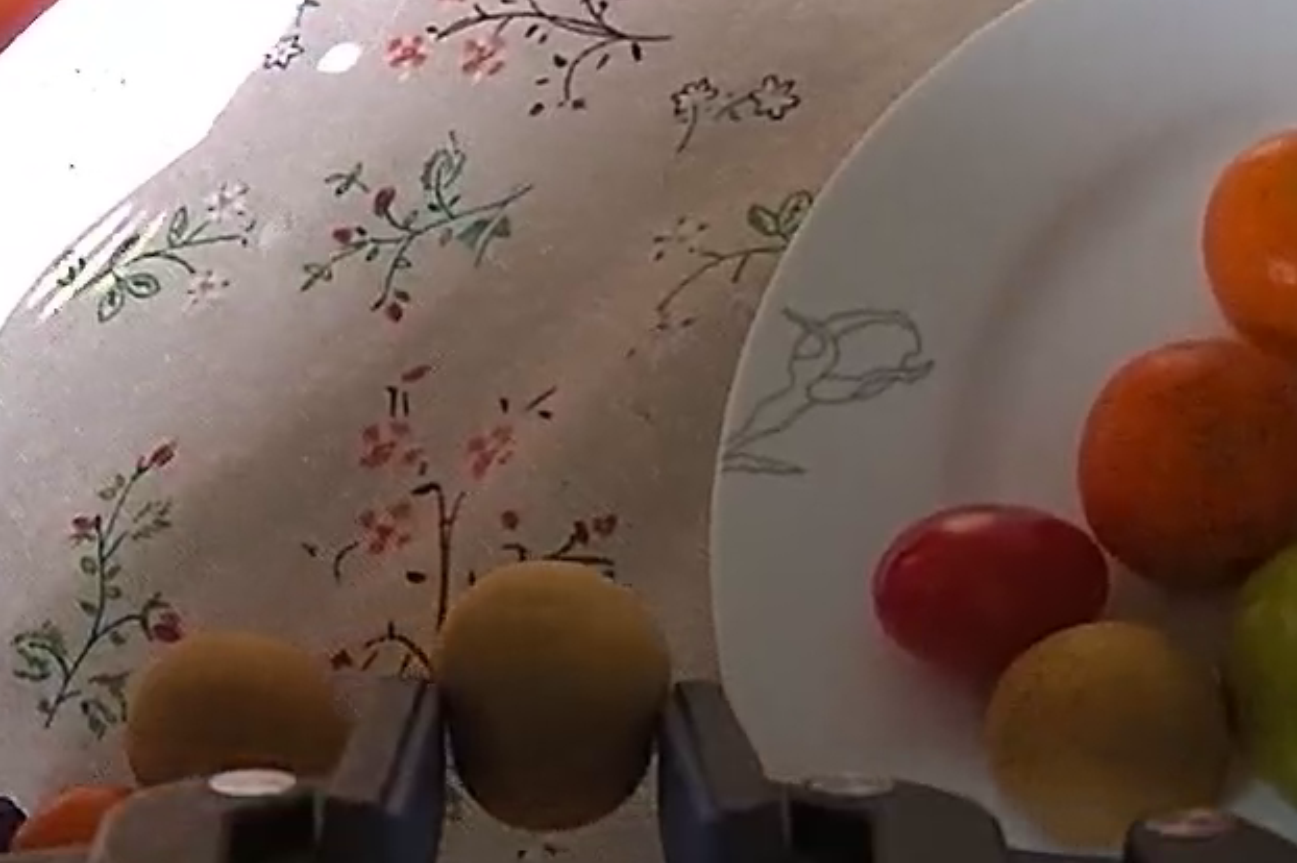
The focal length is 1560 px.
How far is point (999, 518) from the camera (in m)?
0.181
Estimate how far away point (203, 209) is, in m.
0.300
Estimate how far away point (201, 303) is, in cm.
28.5
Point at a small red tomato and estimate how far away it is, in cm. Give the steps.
Position in the image: (974, 582)
Opposite edges: (893, 641), (1075, 524)
Span in pixels = sqrt((1075 - 893)^2 + (641 - 524)^2) = 216 px
Actual span: about 2.6 cm
Distance = focal length * actual span / span in pixels = 1560 * 2.6 / 216 = 18.8 cm
